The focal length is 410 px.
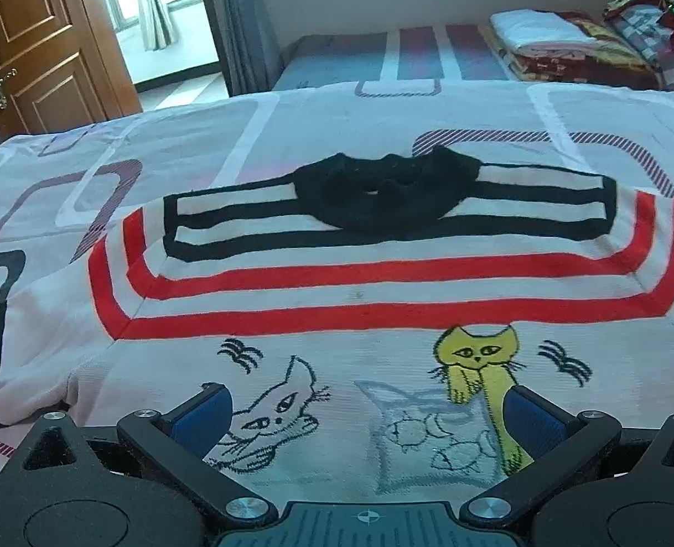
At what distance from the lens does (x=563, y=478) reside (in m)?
0.06

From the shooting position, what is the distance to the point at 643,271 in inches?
8.93

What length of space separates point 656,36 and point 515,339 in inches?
60.10

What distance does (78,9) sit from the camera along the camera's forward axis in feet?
5.12

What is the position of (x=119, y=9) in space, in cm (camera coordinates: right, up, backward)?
(-210.8, 248.4, -291.4)

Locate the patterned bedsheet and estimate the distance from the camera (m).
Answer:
(618, 129), 0.365 m

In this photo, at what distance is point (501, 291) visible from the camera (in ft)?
0.80

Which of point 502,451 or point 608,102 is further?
point 608,102

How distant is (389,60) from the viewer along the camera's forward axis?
1348 millimetres

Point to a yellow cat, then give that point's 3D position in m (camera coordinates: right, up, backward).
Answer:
(480,355), at (0.079, -0.045, -0.217)

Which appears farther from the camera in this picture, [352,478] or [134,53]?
[134,53]

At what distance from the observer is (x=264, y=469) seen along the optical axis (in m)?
0.19

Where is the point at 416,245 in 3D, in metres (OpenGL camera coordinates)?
(0.055, 0.019, -0.283)

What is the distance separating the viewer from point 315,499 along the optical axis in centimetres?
17.7

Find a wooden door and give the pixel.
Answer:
(30,18)

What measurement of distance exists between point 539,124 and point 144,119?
534 millimetres

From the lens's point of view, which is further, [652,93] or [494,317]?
[652,93]

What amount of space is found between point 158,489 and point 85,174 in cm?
53.8

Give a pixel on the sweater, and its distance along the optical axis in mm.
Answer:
(384, 295), 257 mm

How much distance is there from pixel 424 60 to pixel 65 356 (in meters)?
1.43

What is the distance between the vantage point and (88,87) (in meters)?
1.77

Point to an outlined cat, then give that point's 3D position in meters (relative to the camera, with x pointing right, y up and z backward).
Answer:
[279,421], at (-0.031, -0.078, -0.210)

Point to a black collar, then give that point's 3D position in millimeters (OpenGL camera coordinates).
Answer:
(384, 191), at (38, 66, -326)
